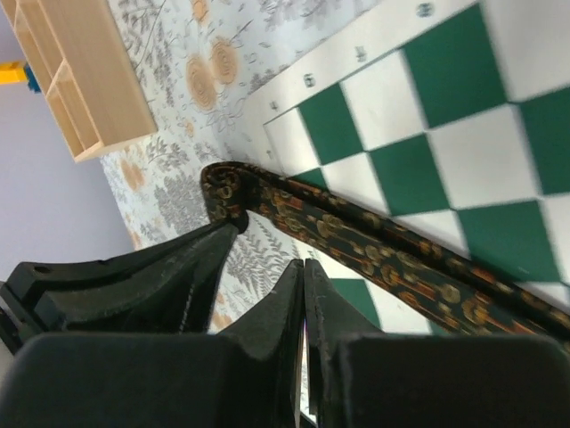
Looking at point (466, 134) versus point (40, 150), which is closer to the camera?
point (466, 134)

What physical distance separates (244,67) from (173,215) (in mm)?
253

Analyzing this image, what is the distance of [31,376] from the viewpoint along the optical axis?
3.3 cm

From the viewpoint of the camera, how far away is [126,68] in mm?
372

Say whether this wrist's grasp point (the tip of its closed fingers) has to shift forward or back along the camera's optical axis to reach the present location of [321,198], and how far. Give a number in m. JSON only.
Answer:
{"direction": "forward", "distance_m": 0.081}

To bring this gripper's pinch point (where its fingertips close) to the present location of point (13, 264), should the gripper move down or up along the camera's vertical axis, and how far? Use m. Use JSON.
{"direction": "down", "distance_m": 0.062}

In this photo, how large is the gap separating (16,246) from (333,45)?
2.172ft

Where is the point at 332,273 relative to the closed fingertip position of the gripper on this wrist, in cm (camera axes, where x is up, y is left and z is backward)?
(-2.0, -2.4, -11.0)

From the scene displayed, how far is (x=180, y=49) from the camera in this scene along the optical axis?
298 millimetres

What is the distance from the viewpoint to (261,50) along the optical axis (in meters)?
0.228

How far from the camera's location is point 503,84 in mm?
134

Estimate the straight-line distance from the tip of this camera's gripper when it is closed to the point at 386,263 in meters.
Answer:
0.067

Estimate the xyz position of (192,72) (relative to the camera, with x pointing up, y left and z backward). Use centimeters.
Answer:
(10.7, 6.9, -29.6)

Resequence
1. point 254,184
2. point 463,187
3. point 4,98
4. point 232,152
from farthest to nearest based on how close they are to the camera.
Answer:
point 4,98 → point 232,152 → point 254,184 → point 463,187

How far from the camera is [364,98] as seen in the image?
0.183 metres

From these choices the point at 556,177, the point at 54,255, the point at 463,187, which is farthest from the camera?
the point at 54,255

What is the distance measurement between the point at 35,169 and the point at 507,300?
2.292 feet

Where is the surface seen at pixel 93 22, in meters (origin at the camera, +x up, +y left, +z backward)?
(0.171, 0.171, -0.355)

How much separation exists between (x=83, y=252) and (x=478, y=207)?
71.4cm

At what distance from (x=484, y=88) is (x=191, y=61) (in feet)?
0.719

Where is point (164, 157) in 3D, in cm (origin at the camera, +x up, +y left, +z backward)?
(5.8, 12.4, -40.7)

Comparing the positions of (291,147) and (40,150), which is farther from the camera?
(40,150)

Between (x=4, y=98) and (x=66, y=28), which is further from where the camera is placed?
(x=4, y=98)

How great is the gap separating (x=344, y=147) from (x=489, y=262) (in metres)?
0.092

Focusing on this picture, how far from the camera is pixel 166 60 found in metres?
0.319

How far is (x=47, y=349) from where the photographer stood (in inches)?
1.35

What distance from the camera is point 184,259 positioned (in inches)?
9.19
